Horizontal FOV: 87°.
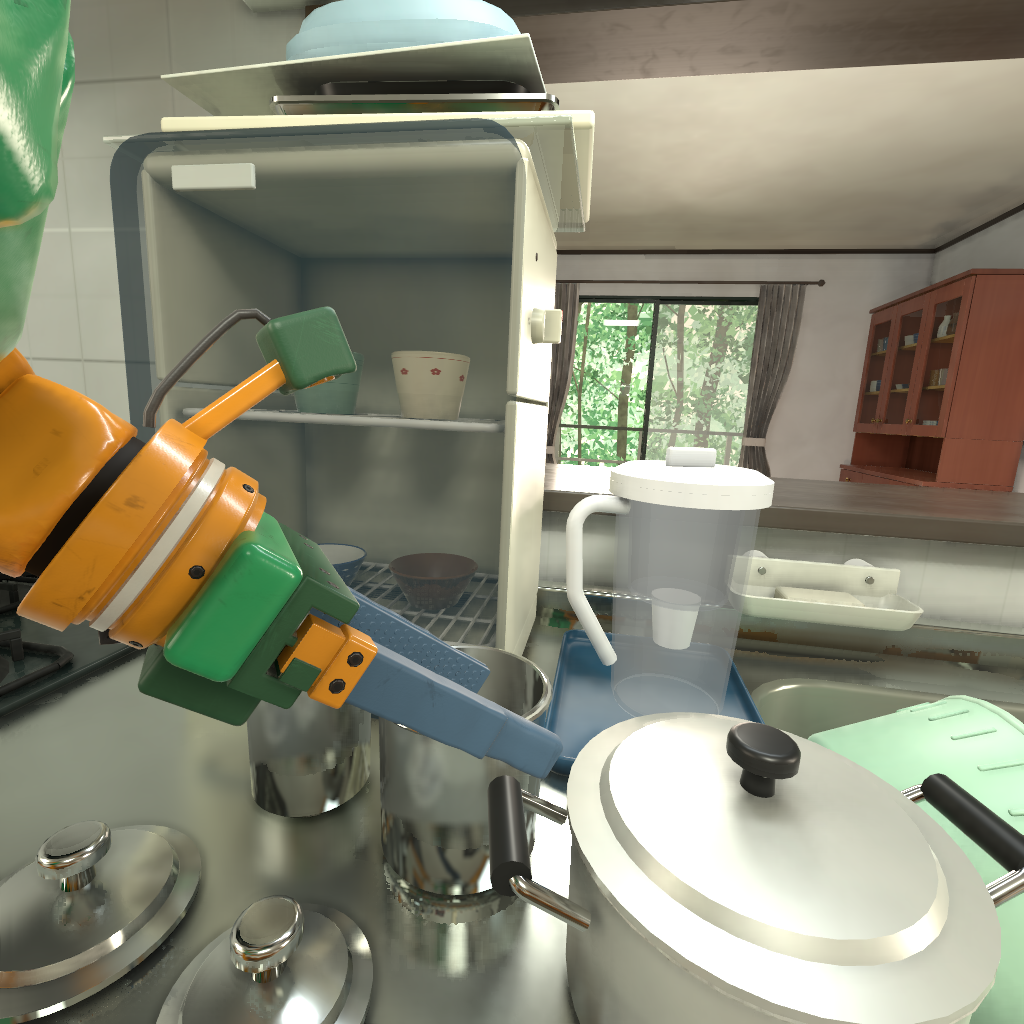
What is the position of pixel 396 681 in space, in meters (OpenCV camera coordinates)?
(-0.038, 0.055, 0.174)

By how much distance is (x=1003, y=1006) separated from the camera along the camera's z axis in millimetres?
271

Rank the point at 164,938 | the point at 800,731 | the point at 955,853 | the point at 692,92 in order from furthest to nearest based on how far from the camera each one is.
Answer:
1. the point at 692,92
2. the point at 800,731
3. the point at 164,938
4. the point at 955,853

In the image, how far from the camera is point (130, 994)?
263 millimetres

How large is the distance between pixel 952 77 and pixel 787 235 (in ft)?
5.70

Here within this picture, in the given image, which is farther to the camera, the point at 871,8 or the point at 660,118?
the point at 660,118

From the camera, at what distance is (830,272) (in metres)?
3.88

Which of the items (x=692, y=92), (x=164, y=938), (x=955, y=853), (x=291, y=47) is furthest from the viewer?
(x=692, y=92)

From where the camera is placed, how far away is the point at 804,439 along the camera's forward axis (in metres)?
4.11

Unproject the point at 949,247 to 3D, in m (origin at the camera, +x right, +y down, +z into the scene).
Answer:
(2.951, -1.784, 3.595)

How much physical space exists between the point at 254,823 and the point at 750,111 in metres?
2.86

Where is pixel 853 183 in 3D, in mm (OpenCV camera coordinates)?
(1793, -1725, 2798)

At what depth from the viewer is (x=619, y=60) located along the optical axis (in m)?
0.74

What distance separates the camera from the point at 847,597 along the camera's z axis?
2.155ft

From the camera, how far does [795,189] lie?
2.90 metres

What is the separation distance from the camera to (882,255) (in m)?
3.81

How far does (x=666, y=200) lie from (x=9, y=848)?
3.67m

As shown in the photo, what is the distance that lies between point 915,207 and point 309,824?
4142 millimetres

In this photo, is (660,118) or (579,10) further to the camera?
(660,118)

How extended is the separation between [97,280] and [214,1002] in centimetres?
98.9

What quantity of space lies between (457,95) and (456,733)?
0.48 m

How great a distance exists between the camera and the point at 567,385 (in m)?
4.24

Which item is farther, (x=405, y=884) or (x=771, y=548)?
(x=771, y=548)
